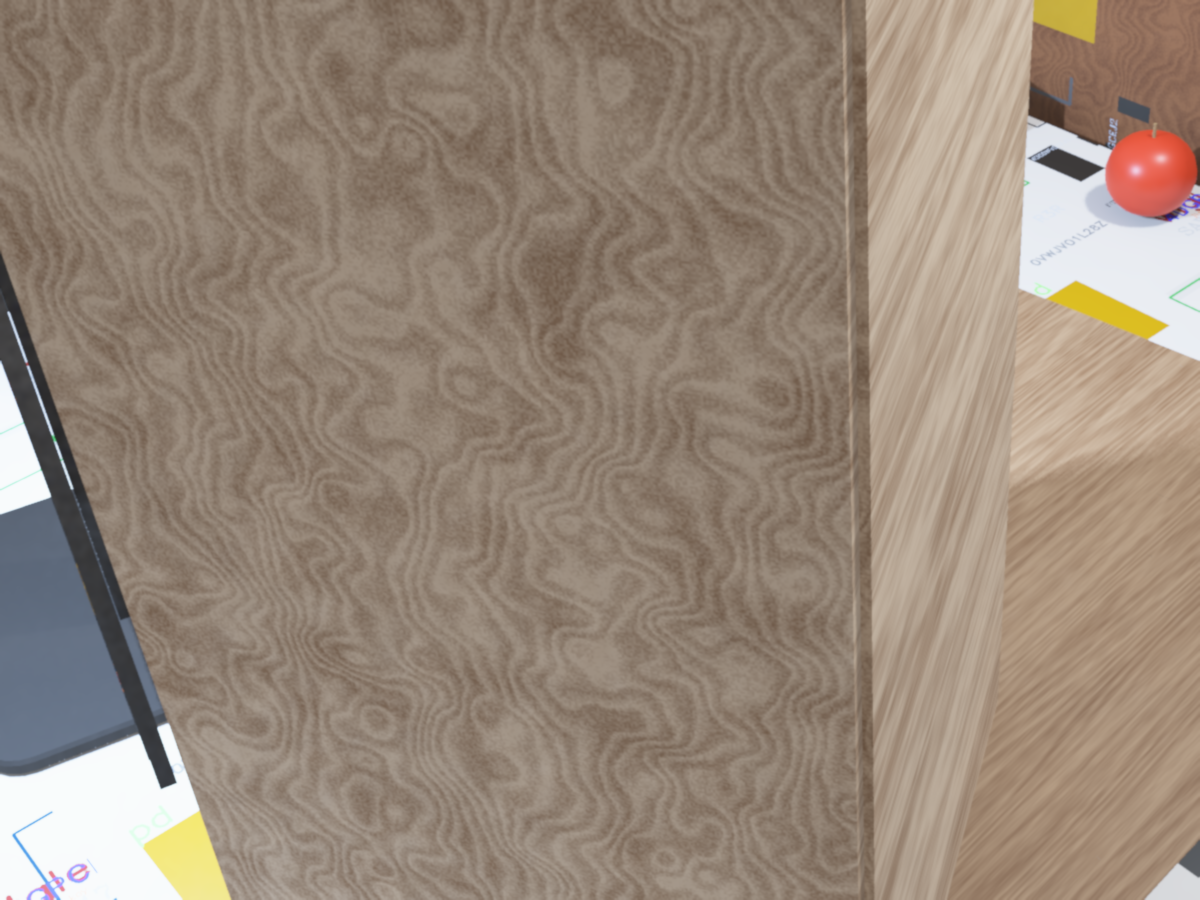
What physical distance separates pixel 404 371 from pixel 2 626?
1.923 ft

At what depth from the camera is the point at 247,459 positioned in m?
0.588

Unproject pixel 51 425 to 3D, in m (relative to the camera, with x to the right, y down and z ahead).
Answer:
(-0.284, -0.013, 0.947)

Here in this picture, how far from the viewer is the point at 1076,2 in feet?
4.405

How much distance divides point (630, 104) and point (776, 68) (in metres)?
0.040

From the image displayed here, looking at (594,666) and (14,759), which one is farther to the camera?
(14,759)

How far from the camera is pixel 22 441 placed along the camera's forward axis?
119.5 centimetres

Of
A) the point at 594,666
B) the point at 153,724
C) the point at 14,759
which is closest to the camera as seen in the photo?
the point at 594,666

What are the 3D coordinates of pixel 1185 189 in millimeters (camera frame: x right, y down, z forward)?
(398, -177, 1243)

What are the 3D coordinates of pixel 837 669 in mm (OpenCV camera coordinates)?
(72, 67, 554)

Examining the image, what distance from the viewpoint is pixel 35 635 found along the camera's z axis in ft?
3.377

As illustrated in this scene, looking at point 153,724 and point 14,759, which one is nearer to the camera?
point 153,724

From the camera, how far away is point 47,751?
0.957m

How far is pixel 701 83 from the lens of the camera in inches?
17.50

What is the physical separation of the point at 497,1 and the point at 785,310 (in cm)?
10.8

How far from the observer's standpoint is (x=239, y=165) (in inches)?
20.14

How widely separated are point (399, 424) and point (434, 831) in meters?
0.197

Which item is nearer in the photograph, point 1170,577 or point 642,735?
point 642,735

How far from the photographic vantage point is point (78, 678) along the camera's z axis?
0.998 m

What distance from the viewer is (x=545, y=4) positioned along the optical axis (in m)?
0.446

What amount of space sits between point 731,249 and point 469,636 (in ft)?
0.626

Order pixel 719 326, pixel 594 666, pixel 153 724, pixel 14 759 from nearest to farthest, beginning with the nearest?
pixel 719 326
pixel 594 666
pixel 153 724
pixel 14 759

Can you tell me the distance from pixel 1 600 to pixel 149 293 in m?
0.559
